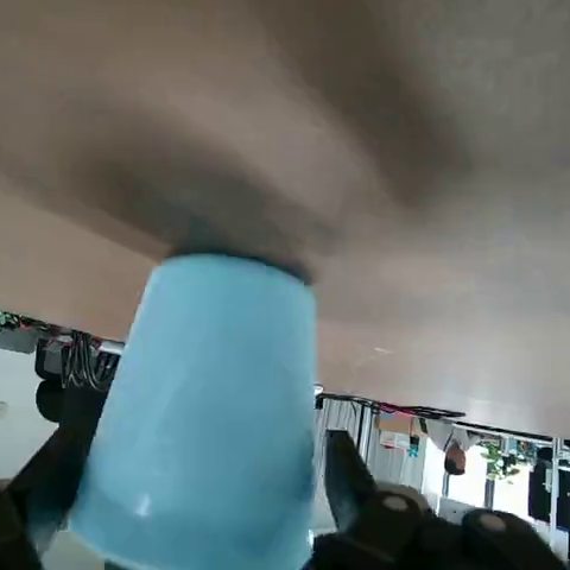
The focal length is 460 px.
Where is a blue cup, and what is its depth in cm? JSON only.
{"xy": [197, 480], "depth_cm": 10.6}
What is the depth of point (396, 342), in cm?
22.1
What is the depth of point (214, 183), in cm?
9.0
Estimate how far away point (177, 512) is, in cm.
10.3
